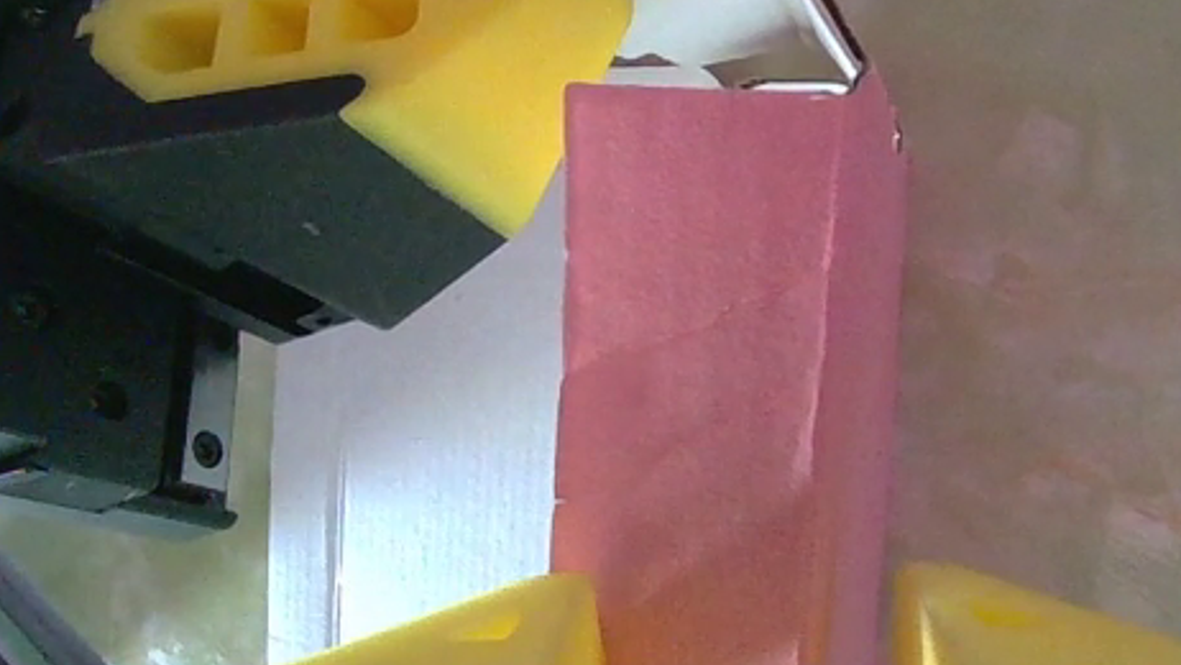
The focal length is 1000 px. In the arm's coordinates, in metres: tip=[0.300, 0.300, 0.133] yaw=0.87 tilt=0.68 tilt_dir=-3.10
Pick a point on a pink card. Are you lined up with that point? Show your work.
Pink card: pixel (732, 216)
Where the gripper would land, going straight down: (744, 614)
Offset right in the image: about 0.002 m
Offset up in the image: about 0.037 m
Image right, in the arm's axes = (cos(yaw), sin(yaw)) = (cos(0.87), sin(0.87)) = (0.645, 0.764)
Image up, in the arm's axes = (-sin(yaw), cos(yaw)) = (-0.764, 0.645)
Move = offset right * image right + offset up * image up = 0.002 * (0.645, 0.764) + 0.037 * (-0.764, 0.645) = (-0.027, 0.025) m
Target = tip + move = (0.300, 0.300) + (-0.027, 0.025) = (0.273, 0.325) m
Length of the move = sqrt((-0.027)^2 + 0.025^2) = 0.037 m
Lined up (within 0.02 m)? 0.037 >= 0.02, so no
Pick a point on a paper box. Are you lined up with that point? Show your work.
Paper box: pixel (714, 323)
Where the gripper would land, going straight down: (744, 614)
Offset right in the image: about 0.000 m
Offset up in the image: about 0.028 m
Image right, in the arm's axes = (cos(yaw), sin(yaw)) = (cos(0.87), sin(0.87)) = (0.645, 0.764)
Image up, in the arm's axes = (-sin(yaw), cos(yaw)) = (-0.764, 0.645)
Move = offset right * image right + offset up * image up = 0.000 * (0.645, 0.764) + 0.028 * (-0.764, 0.645) = (-0.021, 0.018) m
Target = tip + move = (0.300, 0.300) + (-0.021, 0.018) = (0.279, 0.318) m
Length of the move = sqrt((-0.021)^2 + 0.018^2) = 0.028 m
Lined up (within 0.02 m)? 0.028 >= 0.02, so no
